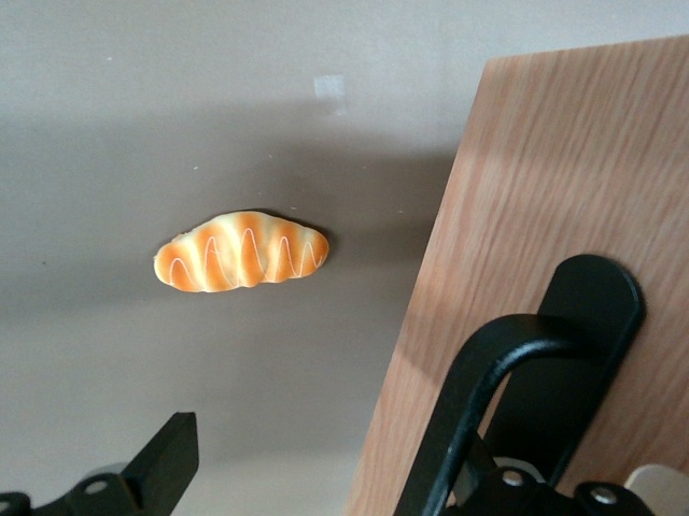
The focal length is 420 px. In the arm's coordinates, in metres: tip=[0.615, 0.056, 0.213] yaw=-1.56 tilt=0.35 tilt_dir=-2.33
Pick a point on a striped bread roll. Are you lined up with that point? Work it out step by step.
Striped bread roll: pixel (242, 252)
Going straight down, the gripper lands at: (270, 243)
Gap right in the picture ≈ -0.021 m
Gap up in the picture ≈ -0.003 m
Picture right, in the arm's axes = (cos(yaw), sin(yaw)) = (cos(-1.56), sin(-1.56)) = (0.011, -1.000)
Picture up, in the arm's axes = (-sin(yaw), cos(yaw)) = (1.000, 0.011)
Move = gap right × picture right + gap up × picture up = -0.021 × (0.011, -1.000) + (-0.003) × (1.000, 0.011) = (-0.003, 0.021) m
Target = tip + move = (0.615, 0.056) + (-0.003, 0.021) = (0.612, 0.077) m
Length of the move = √((-0.003)² + 0.021²) = 0.021 m
Lined up (within 0.02 m)? 0.021 ≥ 0.02, so no
